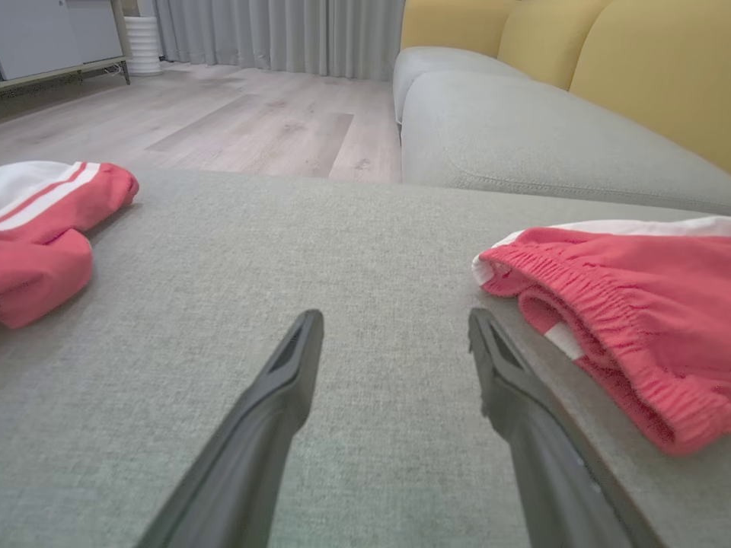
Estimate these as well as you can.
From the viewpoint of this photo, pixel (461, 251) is 24cm away.
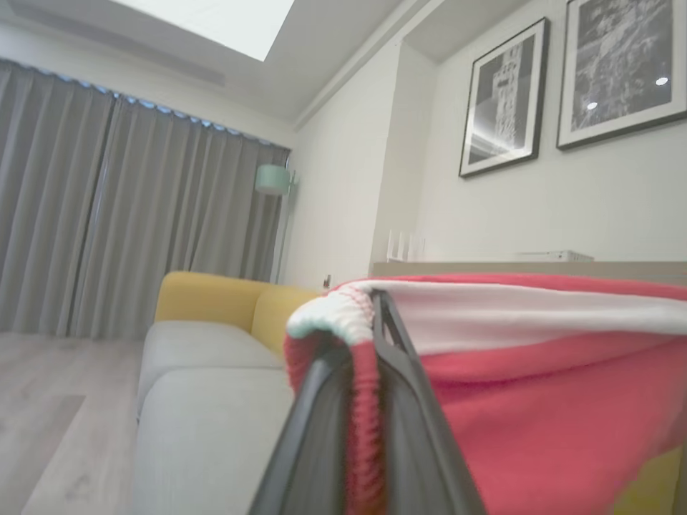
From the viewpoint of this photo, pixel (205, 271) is 331cm away.
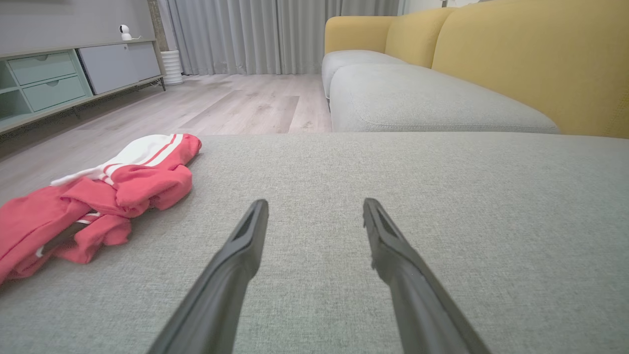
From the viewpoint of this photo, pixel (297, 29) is 328cm away.
